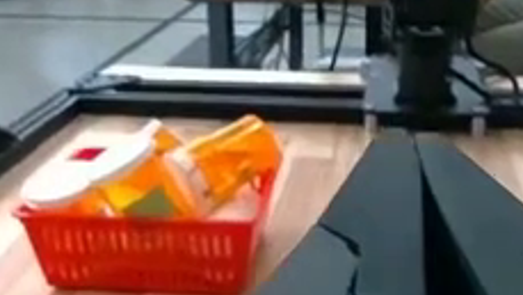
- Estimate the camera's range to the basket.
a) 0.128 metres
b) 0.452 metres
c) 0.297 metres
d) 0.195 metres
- b
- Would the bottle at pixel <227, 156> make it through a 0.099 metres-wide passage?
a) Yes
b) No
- a
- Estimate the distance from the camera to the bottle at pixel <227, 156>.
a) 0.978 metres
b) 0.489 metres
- b
